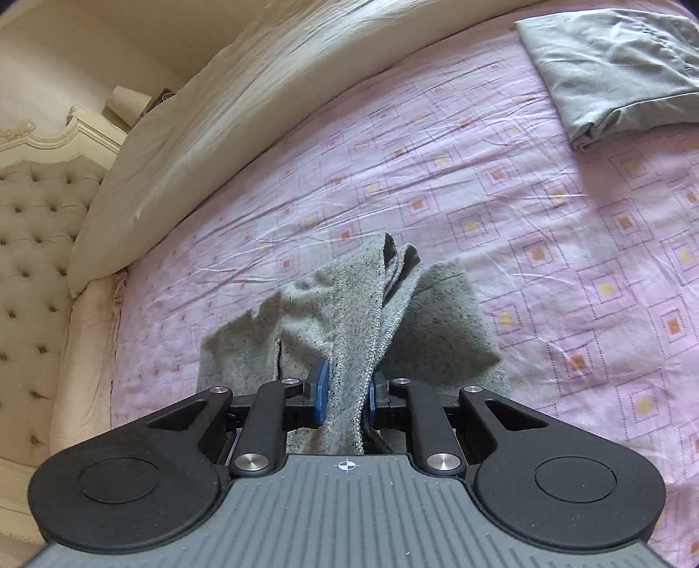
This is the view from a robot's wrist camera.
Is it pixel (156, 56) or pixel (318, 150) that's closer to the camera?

Pixel (318, 150).

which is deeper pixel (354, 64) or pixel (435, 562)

Pixel (354, 64).

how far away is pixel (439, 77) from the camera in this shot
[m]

0.347 meters.

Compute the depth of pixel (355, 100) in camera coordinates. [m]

0.428 meters.

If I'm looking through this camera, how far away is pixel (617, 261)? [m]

0.172 meters.

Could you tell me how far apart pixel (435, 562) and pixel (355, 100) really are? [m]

0.514 meters.

